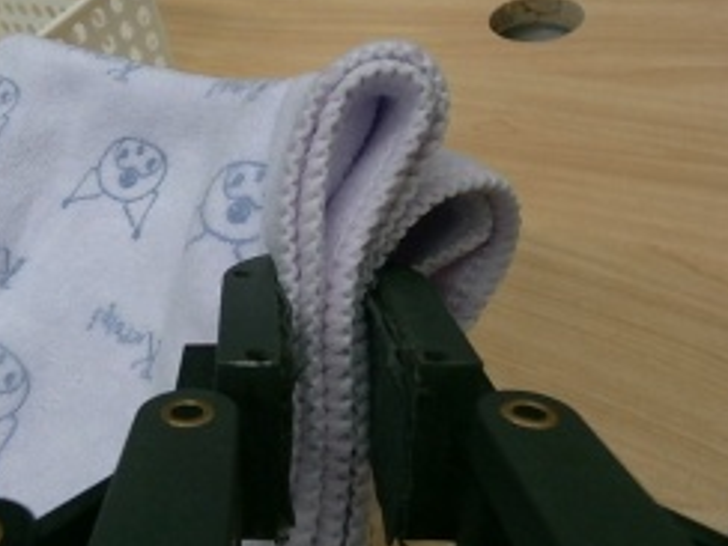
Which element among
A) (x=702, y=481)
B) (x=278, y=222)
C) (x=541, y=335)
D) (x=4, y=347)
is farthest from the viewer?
(x=541, y=335)

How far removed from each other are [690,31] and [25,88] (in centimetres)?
32.4

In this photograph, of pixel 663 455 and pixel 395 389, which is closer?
pixel 395 389

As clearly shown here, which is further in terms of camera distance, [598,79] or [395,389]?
[598,79]

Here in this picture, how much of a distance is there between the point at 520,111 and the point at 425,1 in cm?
12.7

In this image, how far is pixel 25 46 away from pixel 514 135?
22.0cm

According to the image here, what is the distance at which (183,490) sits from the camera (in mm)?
57

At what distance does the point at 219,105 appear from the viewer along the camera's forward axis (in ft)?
0.484

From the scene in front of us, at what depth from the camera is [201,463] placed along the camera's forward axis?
0.061m

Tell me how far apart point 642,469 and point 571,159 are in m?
0.142

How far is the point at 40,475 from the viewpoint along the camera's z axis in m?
0.108

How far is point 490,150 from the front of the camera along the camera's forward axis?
310 mm

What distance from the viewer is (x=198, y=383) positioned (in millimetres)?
83

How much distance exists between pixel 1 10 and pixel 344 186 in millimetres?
439

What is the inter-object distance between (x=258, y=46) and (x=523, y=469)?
38.4 cm

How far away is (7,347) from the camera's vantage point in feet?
0.422

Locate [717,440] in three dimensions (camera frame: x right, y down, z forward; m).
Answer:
(0.104, 0.050, 0.213)

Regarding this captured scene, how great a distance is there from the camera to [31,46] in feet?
0.547

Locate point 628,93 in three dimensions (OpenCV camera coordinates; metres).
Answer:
(0.122, -0.084, 0.326)

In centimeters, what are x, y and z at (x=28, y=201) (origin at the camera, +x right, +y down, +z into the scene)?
(-8.4, -1.8, 15.2)

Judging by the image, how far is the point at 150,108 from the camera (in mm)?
154

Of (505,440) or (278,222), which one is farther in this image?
(278,222)

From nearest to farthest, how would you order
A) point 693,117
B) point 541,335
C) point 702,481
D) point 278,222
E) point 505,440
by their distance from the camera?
point 505,440
point 278,222
point 702,481
point 541,335
point 693,117
